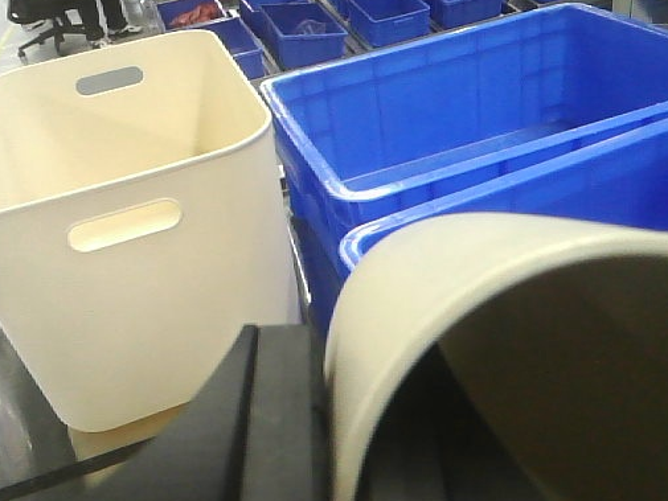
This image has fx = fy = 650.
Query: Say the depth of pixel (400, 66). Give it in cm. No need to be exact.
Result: About 78 centimeters.
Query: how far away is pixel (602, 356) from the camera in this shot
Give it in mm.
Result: About 158 millimeters from the camera.
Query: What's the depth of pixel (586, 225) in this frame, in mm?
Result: Maybe 97 millimeters.
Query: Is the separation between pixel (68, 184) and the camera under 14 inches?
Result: no
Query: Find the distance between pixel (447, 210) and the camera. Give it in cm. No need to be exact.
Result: It's 47 centimeters away.
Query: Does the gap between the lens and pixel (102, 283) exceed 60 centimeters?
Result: no
